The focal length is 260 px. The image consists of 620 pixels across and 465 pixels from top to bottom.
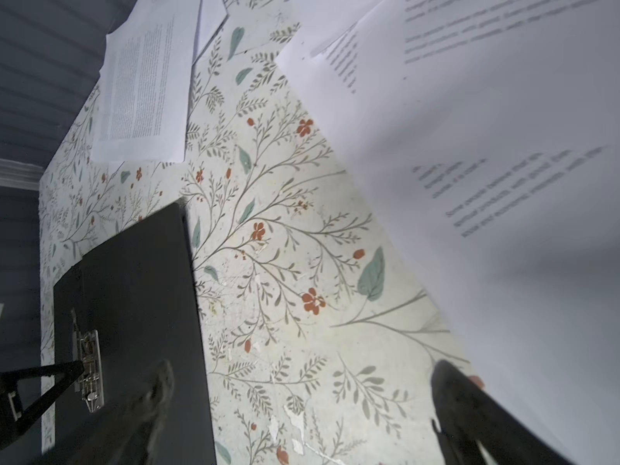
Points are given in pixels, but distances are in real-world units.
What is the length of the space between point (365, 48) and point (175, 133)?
0.776 feet

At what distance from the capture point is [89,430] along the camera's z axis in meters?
0.062

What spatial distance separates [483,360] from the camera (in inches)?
5.39

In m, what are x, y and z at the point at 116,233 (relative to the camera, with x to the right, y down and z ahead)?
(-0.291, 0.001, 0.386)

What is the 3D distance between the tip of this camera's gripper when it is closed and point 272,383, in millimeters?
136

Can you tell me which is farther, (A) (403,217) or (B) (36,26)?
(B) (36,26)

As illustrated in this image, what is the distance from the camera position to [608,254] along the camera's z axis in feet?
0.376

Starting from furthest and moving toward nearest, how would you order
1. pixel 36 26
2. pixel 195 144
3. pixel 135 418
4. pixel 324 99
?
pixel 36 26 → pixel 195 144 → pixel 324 99 → pixel 135 418

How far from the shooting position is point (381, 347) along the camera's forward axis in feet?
0.542

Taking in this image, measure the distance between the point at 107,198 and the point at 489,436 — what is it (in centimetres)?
51.6

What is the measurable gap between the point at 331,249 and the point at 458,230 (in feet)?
0.262

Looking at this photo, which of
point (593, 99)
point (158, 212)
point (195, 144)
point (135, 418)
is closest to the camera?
point (135, 418)

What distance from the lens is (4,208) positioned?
625 mm

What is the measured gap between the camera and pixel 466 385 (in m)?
0.082

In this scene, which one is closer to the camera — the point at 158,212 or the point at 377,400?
the point at 377,400

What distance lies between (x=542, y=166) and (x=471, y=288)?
64mm

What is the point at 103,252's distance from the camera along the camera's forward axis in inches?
15.67

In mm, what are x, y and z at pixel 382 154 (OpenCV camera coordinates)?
(47, -48, 169)

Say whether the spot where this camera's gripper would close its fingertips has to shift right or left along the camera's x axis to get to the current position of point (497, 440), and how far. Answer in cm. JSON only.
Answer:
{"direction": "right", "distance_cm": 5.2}

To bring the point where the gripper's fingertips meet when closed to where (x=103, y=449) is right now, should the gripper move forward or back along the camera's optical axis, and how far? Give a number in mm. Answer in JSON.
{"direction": "back", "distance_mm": 35}

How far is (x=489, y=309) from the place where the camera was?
13.6 centimetres

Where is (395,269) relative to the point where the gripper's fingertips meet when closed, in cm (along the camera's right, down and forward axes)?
(5.6, -2.7, 6.7)

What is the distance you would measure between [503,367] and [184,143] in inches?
13.01

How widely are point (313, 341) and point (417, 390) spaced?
0.072m

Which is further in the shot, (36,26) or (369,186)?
(36,26)

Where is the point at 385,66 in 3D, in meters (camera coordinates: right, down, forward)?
(0.050, -0.103, 0.171)

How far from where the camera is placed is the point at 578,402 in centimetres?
11.8
